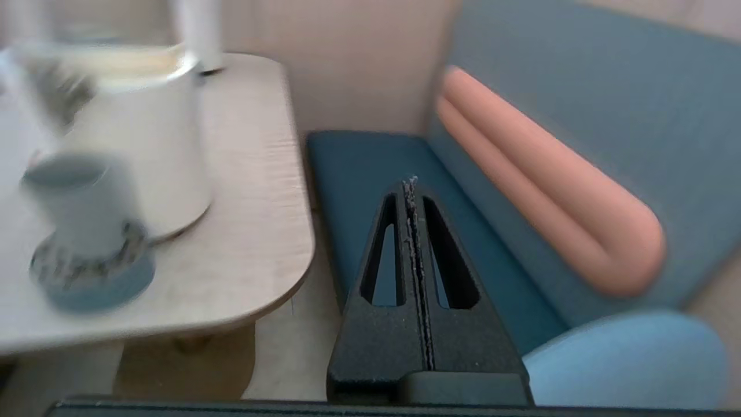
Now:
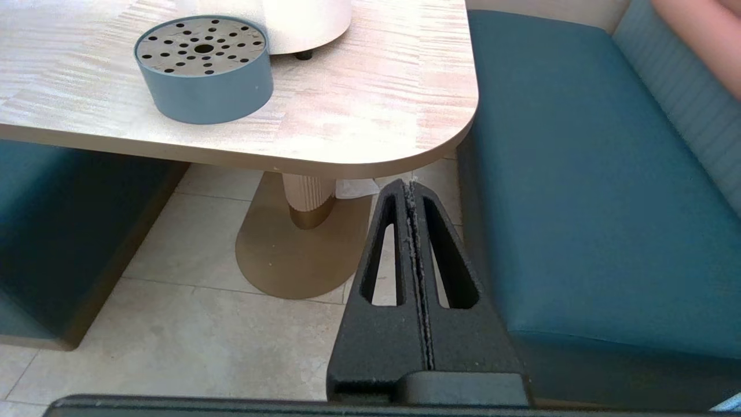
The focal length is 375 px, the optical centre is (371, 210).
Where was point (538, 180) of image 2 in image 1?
[385, 272]
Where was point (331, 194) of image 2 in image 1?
hidden
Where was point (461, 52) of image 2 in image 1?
[298, 206]
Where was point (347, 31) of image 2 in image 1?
[211, 204]
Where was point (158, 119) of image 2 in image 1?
[58, 314]
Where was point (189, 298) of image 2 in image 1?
out of view
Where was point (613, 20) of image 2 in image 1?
[423, 129]
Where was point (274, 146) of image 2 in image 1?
[164, 318]
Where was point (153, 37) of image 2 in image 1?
[46, 250]
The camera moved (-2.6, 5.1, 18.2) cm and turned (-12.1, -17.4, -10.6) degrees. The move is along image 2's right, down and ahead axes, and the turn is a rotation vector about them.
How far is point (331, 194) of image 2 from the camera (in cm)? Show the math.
Same point in image 1: hidden, so can't triangulate
Estimated depth ≈ 117.9 cm
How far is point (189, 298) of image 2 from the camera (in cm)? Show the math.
Same point in image 1: out of view, so can't triangulate
Estimated depth ≈ 102.8 cm
